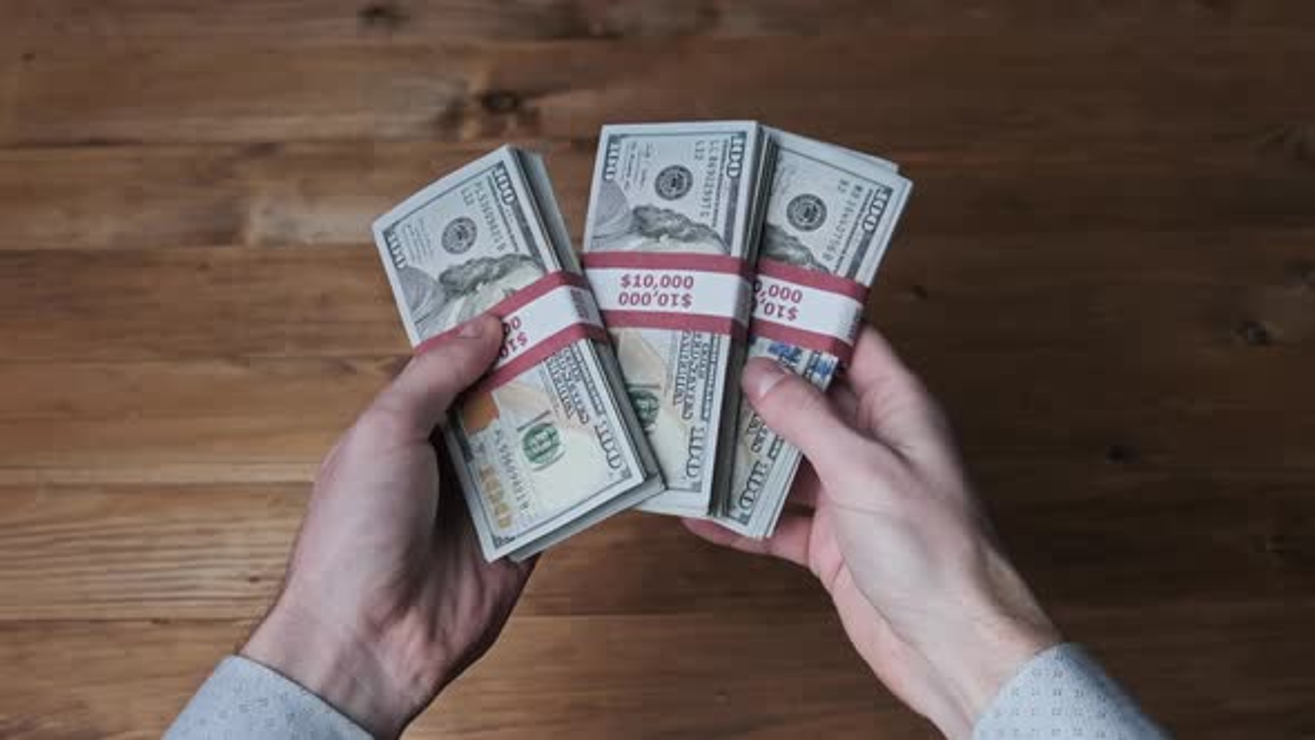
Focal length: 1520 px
Depth of pixel (322,232) minus depth of pixel (975,529) (m)? Digits only. 0.272
Where along the depth axis is the red currency band at (538,346), counting from the camera (m)? Digits only. 0.608
Range to the us dollar bill at (547,406) (m)? Digits only. 0.610
